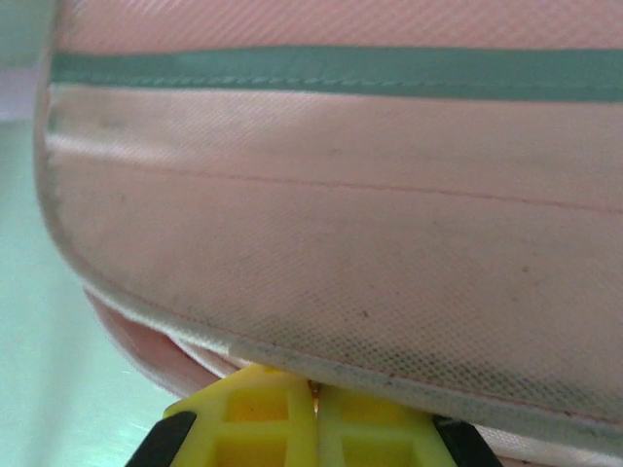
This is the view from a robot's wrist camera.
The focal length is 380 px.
What depth would a depth sensor at the camera report for the surface at 24,332? Approximately 0.240 m.
Estimate, in the real 3D scene, the distance from the surface at 322,399 to the surface at 239,402. Approximately 0.016 m.
What's the distance to the surface at 322,399 from the camera position? Approximately 0.068 m.
Estimate the camera's range to the surface at 83,318. Approximately 0.231 m.
Estimate how far from the lens the surface at 239,402 is. Approximately 0.071 m.
the depth at the surface at 16,306? Approximately 0.239 m.
Depth of the surface at 22,363 from the viewer? Approximately 0.244 m.
How much distance separates the camera from the surface at 69,313? Approximately 0.232 m.
